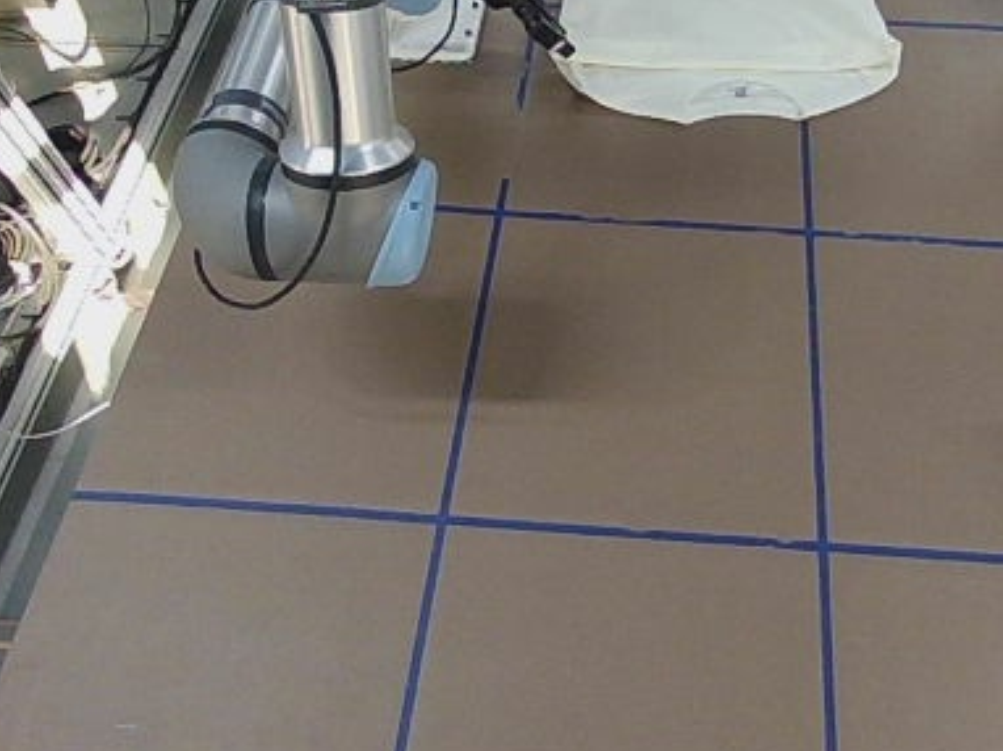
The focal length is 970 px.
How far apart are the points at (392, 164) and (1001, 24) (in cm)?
102.3
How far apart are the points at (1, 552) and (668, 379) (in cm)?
147.8
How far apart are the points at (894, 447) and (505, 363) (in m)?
0.447
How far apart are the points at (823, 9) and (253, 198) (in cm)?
92.4
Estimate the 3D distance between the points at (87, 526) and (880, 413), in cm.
85.9
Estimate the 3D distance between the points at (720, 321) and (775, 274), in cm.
10.0
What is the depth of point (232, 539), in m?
1.006
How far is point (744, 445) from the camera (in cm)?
107.0
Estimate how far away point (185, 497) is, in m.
1.030
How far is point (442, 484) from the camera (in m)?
1.041
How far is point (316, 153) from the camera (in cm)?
81.3
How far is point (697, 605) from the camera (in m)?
0.973
